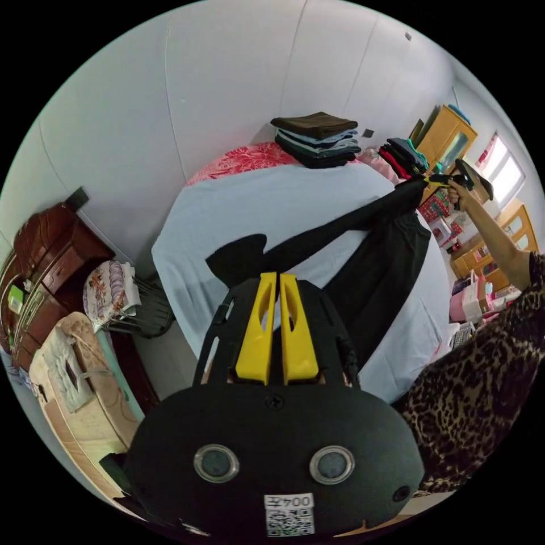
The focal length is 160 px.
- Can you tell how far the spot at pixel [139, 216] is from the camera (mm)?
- 618 mm or so.
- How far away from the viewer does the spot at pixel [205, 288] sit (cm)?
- It's about 36.2 cm away.
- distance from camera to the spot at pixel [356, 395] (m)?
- It's roughly 0.045 m from the lens.
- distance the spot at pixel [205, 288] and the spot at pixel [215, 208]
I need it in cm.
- They're about 26.6 cm apart.
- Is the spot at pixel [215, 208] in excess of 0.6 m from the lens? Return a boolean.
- false
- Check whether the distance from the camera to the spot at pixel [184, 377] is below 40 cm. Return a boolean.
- false
